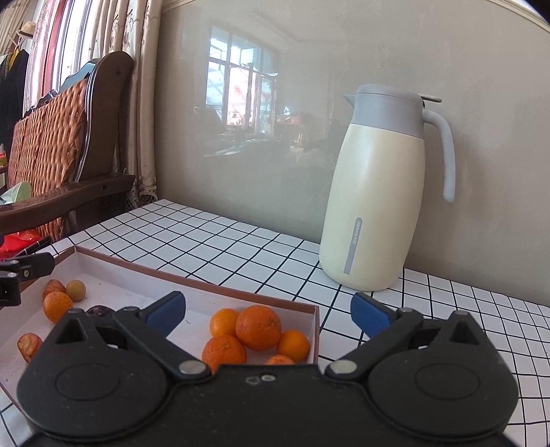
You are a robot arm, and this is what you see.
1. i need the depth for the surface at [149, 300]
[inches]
11.1 in
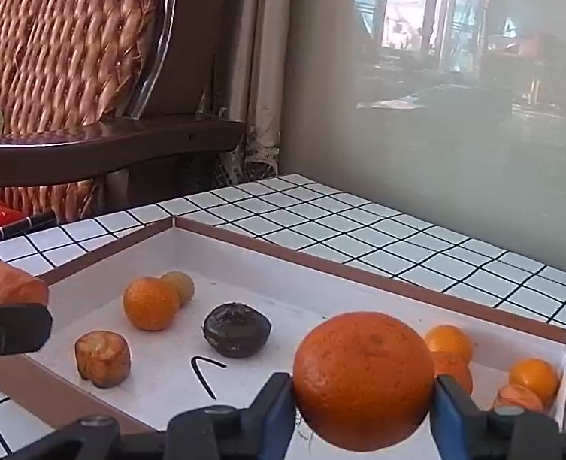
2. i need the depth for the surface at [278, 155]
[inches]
34.5 in
